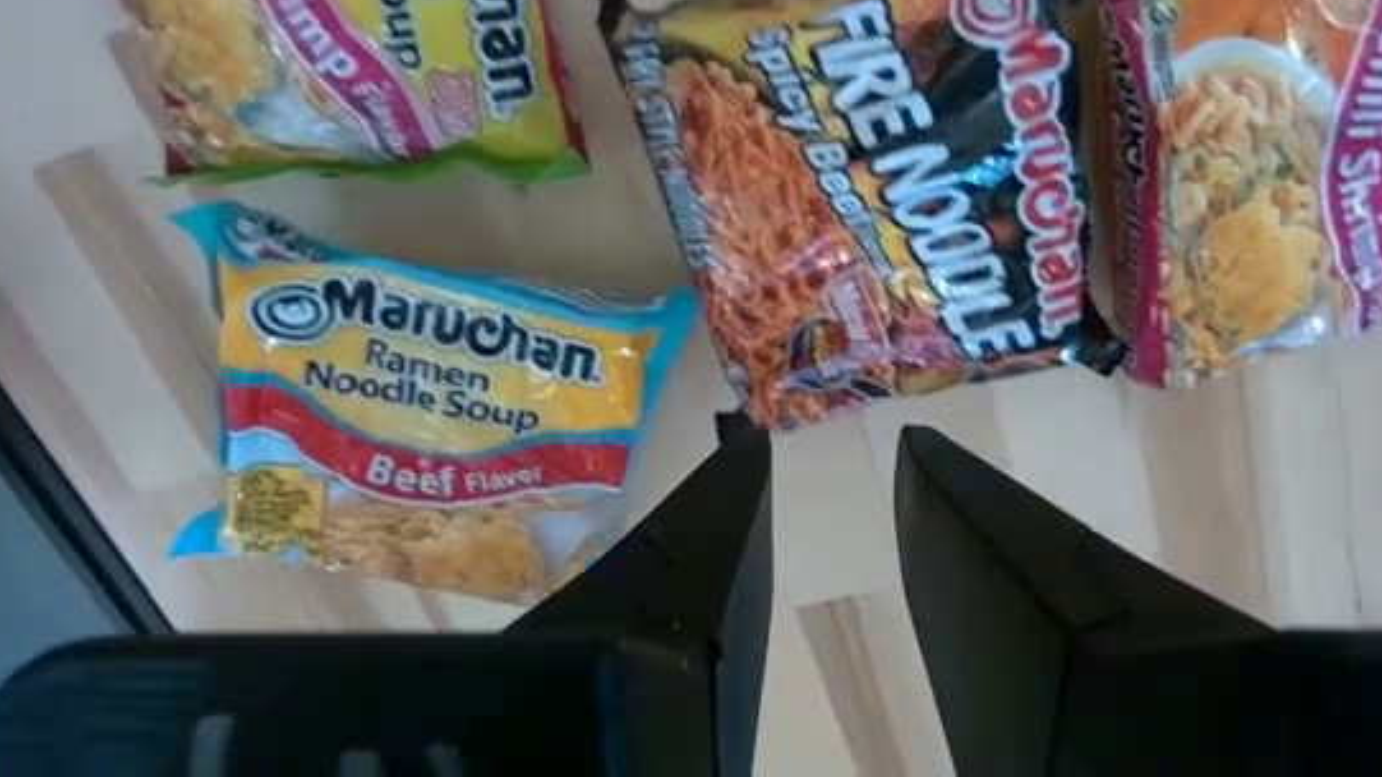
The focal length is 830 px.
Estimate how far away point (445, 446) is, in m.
0.244
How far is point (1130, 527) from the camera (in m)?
0.292
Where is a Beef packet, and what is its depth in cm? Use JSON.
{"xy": [417, 410], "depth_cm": 24.0}
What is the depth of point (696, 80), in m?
0.194
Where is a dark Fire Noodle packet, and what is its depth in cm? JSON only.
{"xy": [890, 180], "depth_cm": 19.6}
